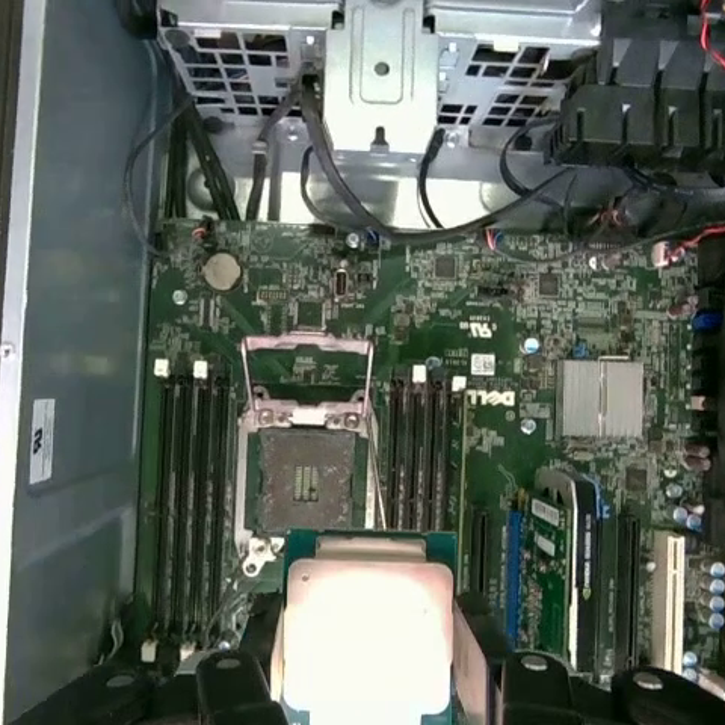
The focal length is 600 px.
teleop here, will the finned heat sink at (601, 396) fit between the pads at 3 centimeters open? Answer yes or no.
no
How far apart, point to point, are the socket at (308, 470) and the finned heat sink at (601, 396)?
16.3 centimeters
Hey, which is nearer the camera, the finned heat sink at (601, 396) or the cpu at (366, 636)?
the cpu
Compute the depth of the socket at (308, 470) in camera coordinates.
32.5 centimeters
